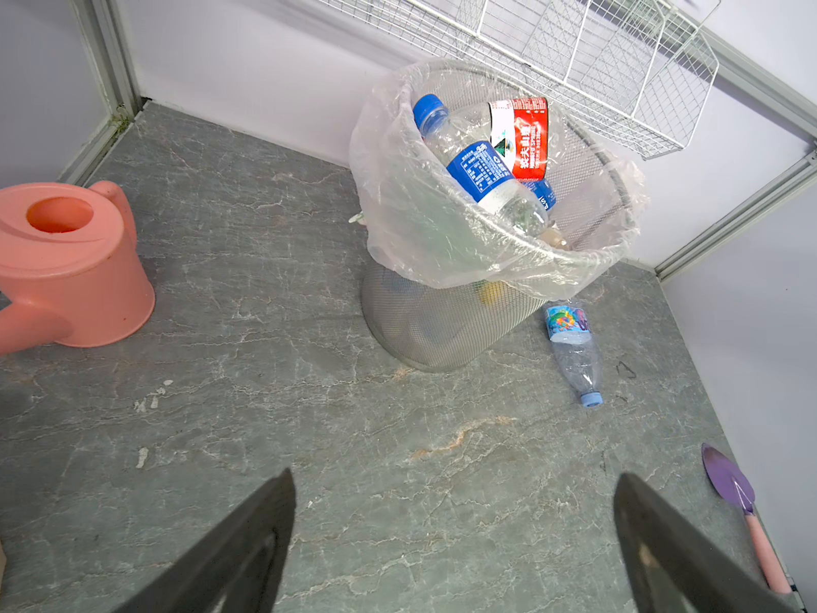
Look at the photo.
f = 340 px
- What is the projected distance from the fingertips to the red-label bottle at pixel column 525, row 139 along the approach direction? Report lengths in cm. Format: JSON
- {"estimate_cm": 33.9}
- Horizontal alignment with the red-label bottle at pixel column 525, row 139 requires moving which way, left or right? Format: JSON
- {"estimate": "right"}
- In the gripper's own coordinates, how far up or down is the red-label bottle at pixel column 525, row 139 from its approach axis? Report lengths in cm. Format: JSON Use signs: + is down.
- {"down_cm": -6.7}
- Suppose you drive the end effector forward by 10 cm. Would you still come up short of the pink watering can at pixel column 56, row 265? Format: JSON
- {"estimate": true}
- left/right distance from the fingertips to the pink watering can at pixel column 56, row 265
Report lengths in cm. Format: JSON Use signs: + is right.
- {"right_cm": -30.6}
